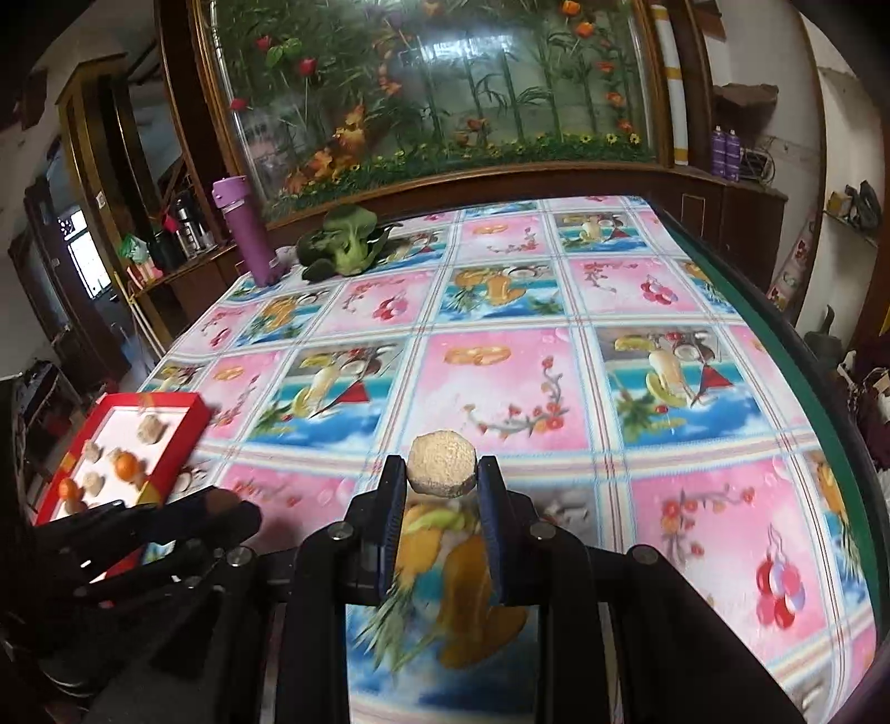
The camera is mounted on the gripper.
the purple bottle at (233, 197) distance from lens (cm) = 43.3
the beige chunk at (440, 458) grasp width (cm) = 2.4
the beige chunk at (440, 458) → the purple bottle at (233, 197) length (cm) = 56.8
